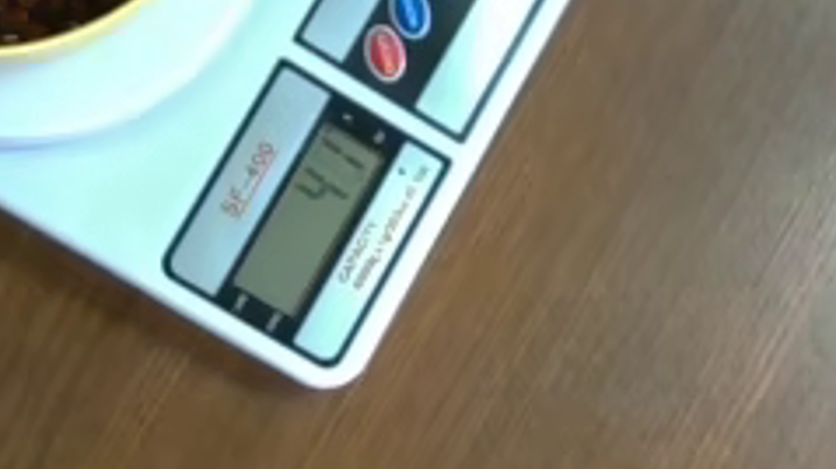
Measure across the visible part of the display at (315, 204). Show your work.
Physical span ≈ 5.2 cm
Edges: (262, 303), (352, 137)
Span in pixels = √((352 − 262)² + (303 − 137)²) = 189 px
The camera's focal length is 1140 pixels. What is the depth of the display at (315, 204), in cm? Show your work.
Depth = focal length × physical span ÷ span in pixels = 1140 × 5.2 ÷ 189 = 31.4 cm
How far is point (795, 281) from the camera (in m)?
0.332
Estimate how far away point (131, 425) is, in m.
0.323
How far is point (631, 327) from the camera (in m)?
0.329
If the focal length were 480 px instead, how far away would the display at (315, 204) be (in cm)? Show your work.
Depth = focal length × physical span ÷ span in pixels = 480 × 5.2 ÷ 189 = 13.2 cm
